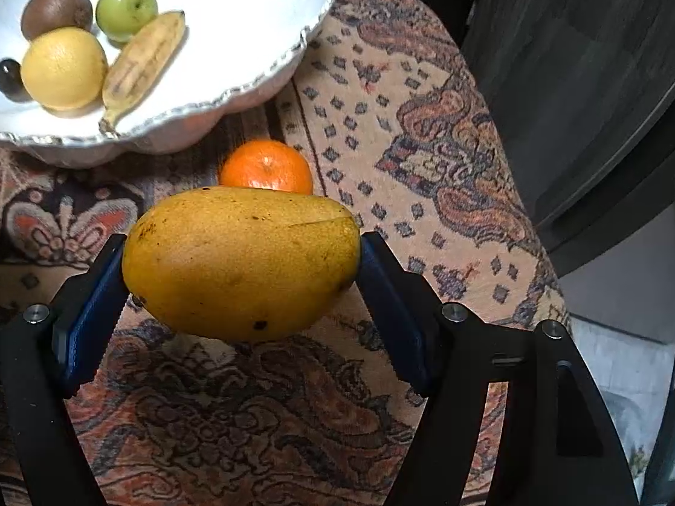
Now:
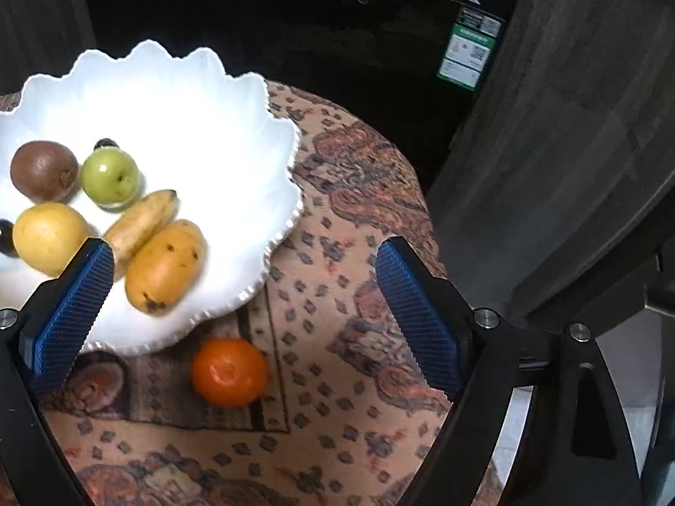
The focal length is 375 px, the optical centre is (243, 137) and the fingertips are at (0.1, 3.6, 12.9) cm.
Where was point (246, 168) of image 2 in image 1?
out of view
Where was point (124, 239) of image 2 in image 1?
[141, 51]
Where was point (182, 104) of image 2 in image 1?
out of view
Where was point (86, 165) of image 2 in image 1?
out of view
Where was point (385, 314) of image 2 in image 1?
[433, 133]
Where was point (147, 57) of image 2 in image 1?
out of view
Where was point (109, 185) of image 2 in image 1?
[126, 12]
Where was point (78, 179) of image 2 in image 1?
[93, 18]
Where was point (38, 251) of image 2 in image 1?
[46, 71]
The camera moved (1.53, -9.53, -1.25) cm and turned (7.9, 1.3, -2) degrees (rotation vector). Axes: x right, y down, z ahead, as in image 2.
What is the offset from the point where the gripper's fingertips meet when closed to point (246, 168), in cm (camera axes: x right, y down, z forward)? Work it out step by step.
Same point in image 1: out of view, so can't triangulate
Estimated depth ≈ 29.7 cm
Right of the camera = (x - centre x) × depth / focal length = (246 - 243) × 29.7 / 375 = 0.2 cm
Down from the camera = (y - centre y) × depth / focal length = (168 - 137) × 29.7 / 375 = 2.5 cm
From the fingertips = (right, down, depth) - fingertips = (0.2, 2.5, 29.7) - (0.1, 3.6, 12.9) = (0.1, -1.1, 16.8) cm
Between the fingers? no
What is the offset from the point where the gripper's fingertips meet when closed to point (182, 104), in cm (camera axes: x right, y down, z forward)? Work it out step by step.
Same point in image 1: out of view, so can't triangulate
Estimated depth ≈ 34.7 cm
Right of the camera = (x - centre x) × depth / focal length = (182 - 243) × 34.7 / 375 = -5.6 cm
Down from the camera = (y - centre y) × depth / focal length = (104 - 137) × 34.7 / 375 = -3.1 cm
From the fingertips = (right, down, depth) - fingertips = (-5.6, -3.1, 34.7) - (0.1, 3.6, 12.9) = (-5.7, -6.7, 21.8) cm
Between the fingers? no
